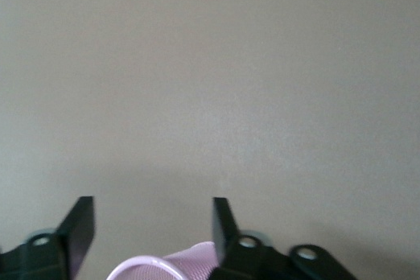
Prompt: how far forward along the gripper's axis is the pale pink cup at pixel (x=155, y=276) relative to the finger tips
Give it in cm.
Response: 5.6 cm

